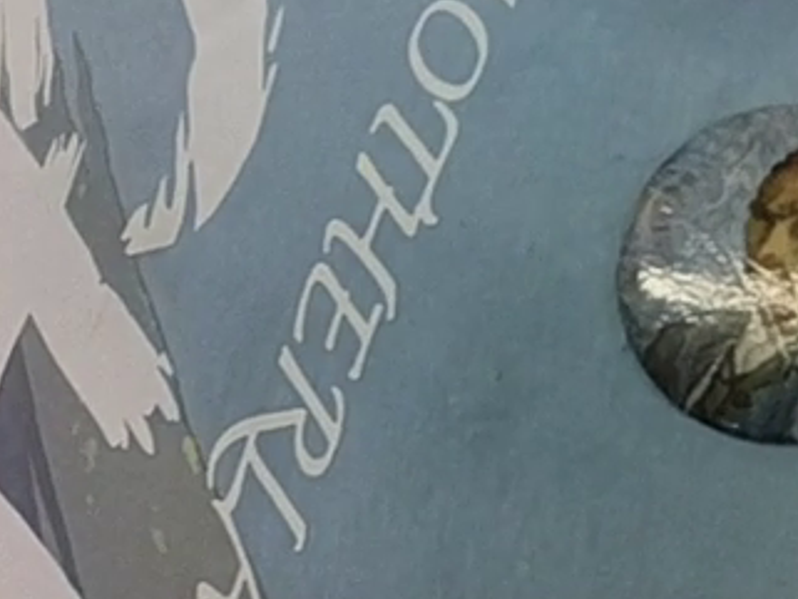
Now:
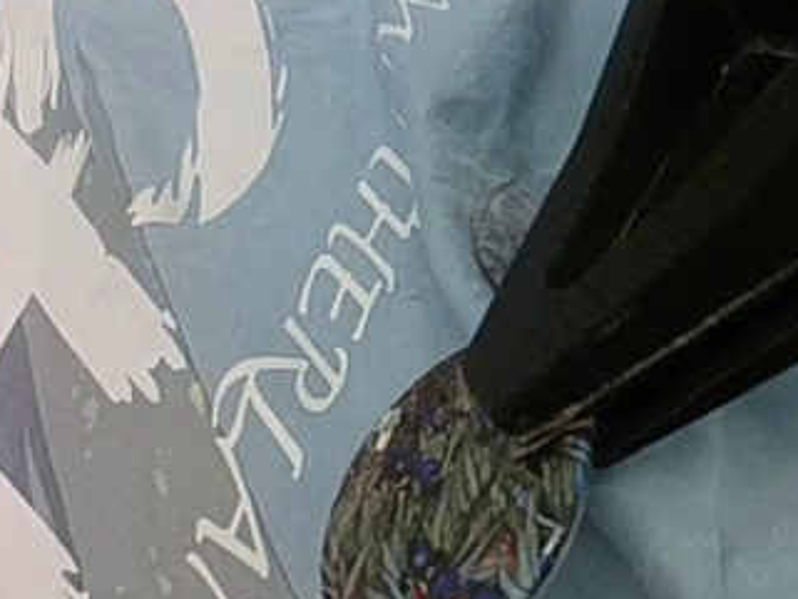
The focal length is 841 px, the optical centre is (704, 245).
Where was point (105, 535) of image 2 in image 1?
[109, 585]
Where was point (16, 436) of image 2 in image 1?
[22, 468]
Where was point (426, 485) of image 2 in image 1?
moved
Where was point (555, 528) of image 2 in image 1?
moved
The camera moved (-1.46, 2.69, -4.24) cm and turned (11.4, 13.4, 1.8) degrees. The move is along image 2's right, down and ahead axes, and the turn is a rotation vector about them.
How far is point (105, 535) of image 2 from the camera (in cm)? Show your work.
Match in image 1: (109, 585)
Lens distortion: too large to triangulate
Depth ≈ 10.9 cm
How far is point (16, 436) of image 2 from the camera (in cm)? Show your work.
Match in image 1: (22, 468)
Lens distortion: too large to triangulate
Depth ≈ 11.1 cm
